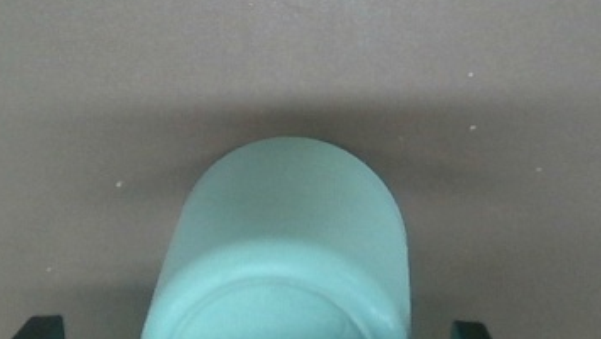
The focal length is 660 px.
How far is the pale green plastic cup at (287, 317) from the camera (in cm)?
13.5
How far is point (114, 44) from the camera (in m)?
0.208
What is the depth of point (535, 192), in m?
0.207
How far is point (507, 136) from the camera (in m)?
0.206
